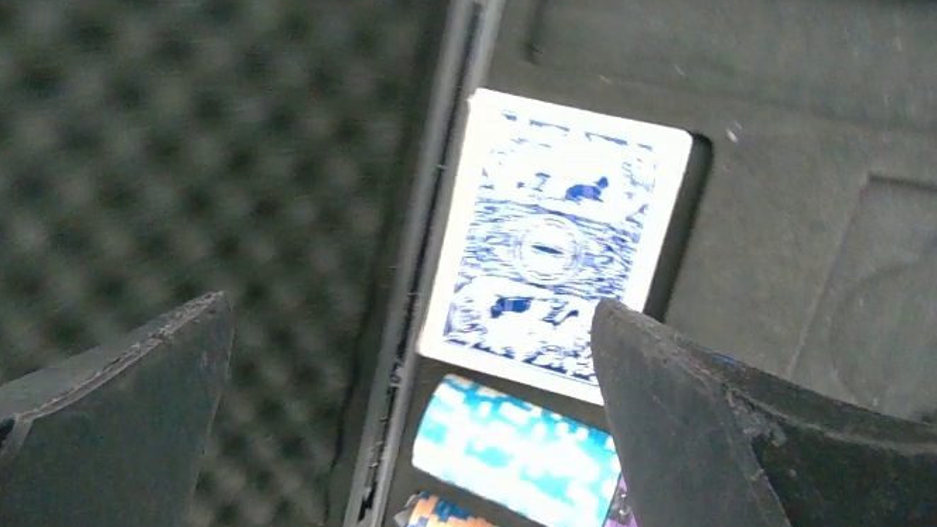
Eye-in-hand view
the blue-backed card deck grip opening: 3 in.
